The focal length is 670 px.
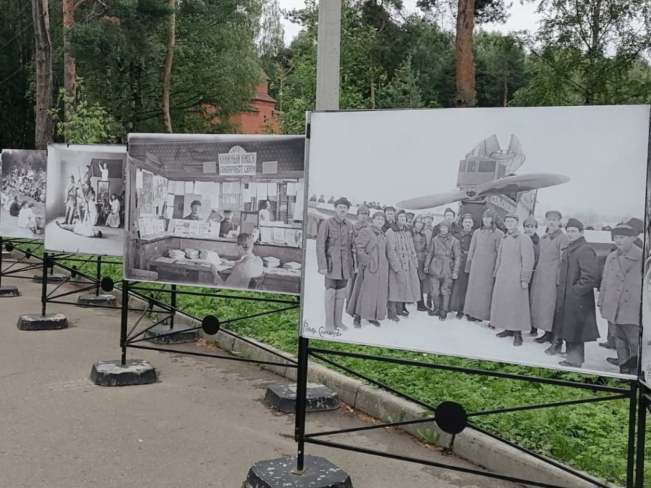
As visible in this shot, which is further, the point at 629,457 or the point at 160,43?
the point at 160,43

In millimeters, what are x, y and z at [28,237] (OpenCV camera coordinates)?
(-4329, -102, 9664)

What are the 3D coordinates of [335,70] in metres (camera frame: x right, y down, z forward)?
(0.09, -1.60, 6.16)

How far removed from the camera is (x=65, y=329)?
8.40m

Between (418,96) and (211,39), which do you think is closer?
(418,96)

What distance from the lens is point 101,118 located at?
17040 mm

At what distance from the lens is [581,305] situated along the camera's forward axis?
318cm

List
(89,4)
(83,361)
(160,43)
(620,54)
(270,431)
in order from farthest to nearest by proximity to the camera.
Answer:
1. (160,43)
2. (89,4)
3. (620,54)
4. (83,361)
5. (270,431)

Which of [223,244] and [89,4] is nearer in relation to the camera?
[223,244]

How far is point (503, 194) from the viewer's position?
3.32 meters

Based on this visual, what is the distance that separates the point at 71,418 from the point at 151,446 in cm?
92

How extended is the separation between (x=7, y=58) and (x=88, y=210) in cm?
3359

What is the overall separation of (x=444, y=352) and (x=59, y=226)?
17.3 feet

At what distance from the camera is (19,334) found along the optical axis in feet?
26.4

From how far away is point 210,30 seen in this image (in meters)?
32.1

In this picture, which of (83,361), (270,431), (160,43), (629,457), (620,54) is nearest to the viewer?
(629,457)

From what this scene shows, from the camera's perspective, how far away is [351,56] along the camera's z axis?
17324mm

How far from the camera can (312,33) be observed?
19224 millimetres

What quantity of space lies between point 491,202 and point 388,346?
0.95m

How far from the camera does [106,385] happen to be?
237 inches

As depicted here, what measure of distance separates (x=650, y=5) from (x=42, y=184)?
741 inches

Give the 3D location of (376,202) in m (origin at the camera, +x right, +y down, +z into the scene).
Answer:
(0.28, -0.23, 3.66)

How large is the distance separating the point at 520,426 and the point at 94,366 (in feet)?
12.5
